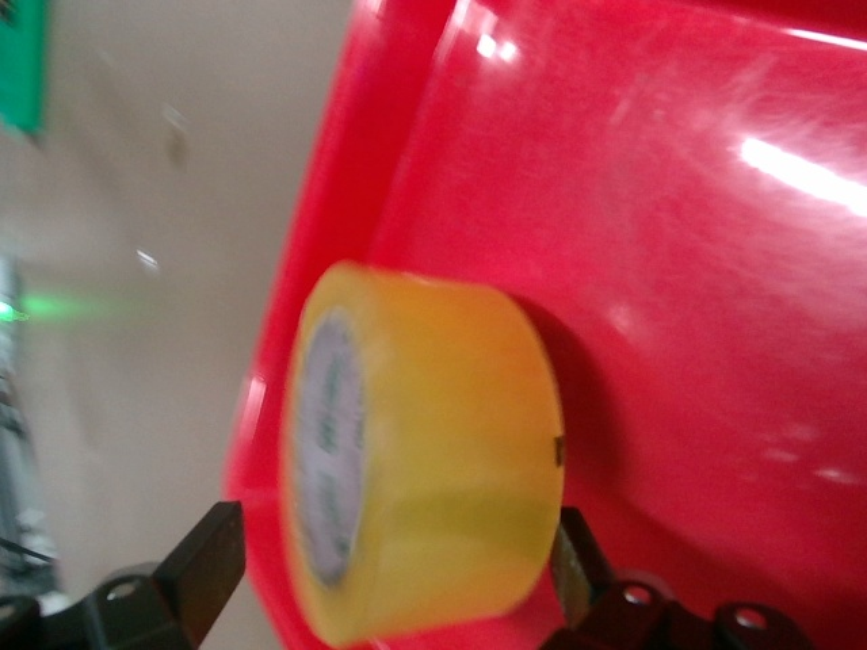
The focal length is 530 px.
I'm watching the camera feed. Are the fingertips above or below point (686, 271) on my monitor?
The fingertips appear below point (686, 271) in the image.
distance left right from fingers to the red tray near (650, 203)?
About 7.3 centimeters right, I think.
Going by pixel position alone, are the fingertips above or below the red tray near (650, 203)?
The fingertips appear below the red tray near (650, 203) in the 2D image.
